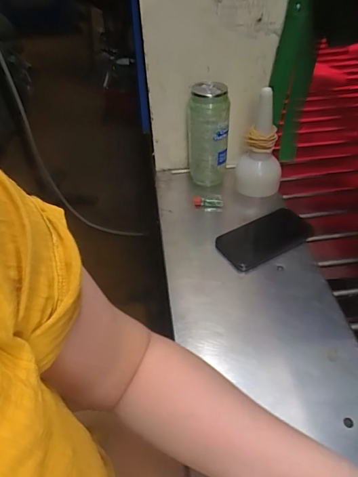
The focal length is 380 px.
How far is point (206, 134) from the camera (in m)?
0.669
